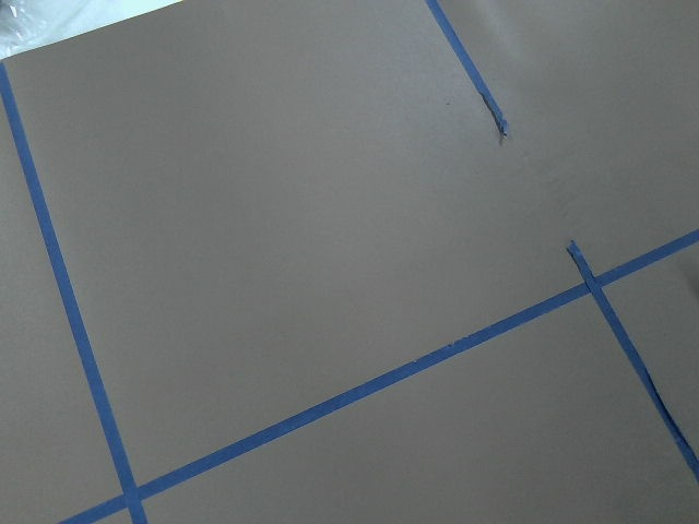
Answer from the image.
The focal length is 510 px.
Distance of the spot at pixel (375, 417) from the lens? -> About 0.396m from the camera.
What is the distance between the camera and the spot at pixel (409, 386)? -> About 0.403m.
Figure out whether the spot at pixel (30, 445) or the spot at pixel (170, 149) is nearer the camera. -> The spot at pixel (30, 445) is closer.
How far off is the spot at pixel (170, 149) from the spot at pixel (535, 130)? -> approx 0.329m
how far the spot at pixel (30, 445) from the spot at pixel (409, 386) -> Just about 0.290m.
